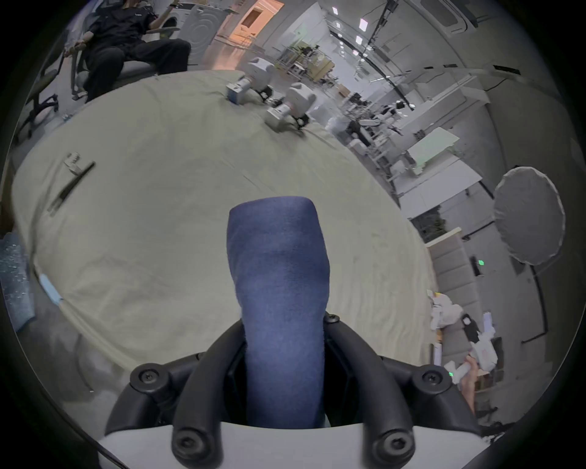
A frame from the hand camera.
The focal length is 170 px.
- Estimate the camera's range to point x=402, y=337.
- Around 0.467 metres.
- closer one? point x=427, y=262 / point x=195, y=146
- Point x=195, y=146.
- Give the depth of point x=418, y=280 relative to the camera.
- Around 0.790 metres.
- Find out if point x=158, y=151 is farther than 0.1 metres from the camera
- Yep.
